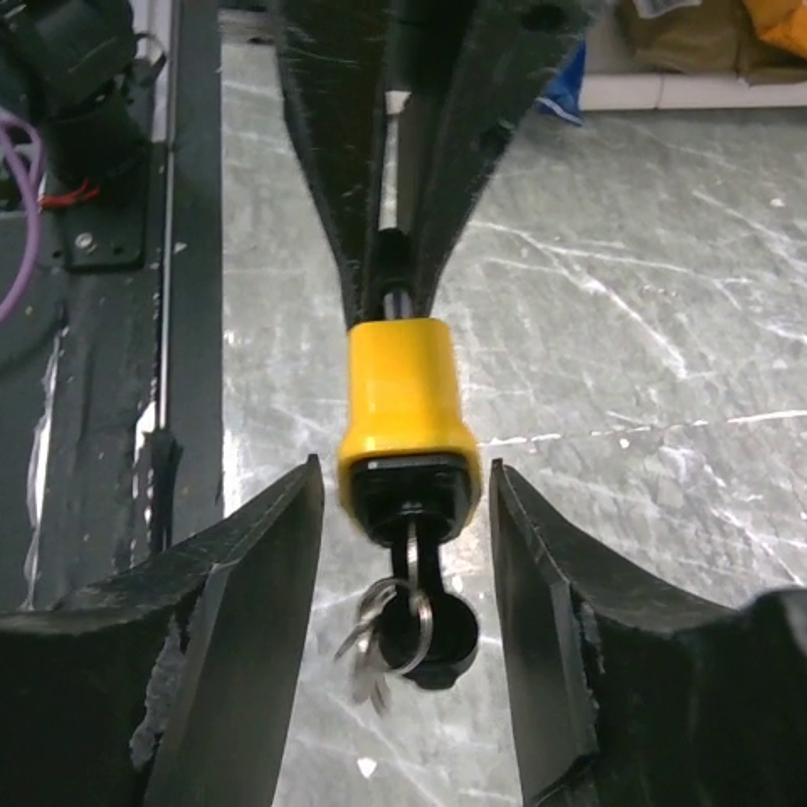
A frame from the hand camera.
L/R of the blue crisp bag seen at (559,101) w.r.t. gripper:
Right
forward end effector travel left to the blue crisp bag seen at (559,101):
40 centimeters
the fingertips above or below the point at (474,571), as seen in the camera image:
Above
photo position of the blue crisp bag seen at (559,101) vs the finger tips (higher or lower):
Higher
